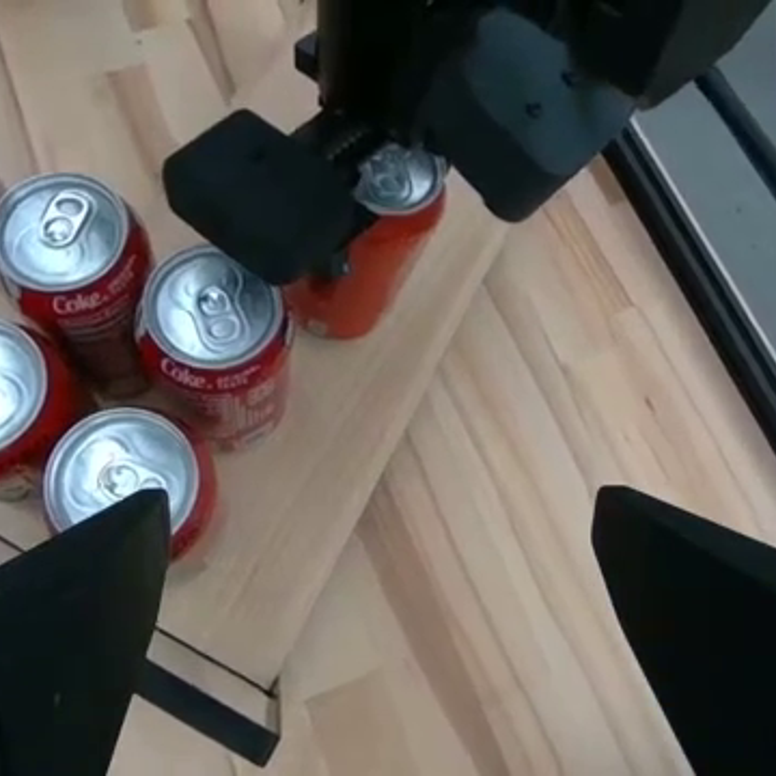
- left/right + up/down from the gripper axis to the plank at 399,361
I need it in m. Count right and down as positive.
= 0.032, 0.071
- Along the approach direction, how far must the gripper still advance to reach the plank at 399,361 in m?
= 0.294
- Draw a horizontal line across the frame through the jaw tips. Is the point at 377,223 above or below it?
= above
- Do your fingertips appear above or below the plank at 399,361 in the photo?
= below
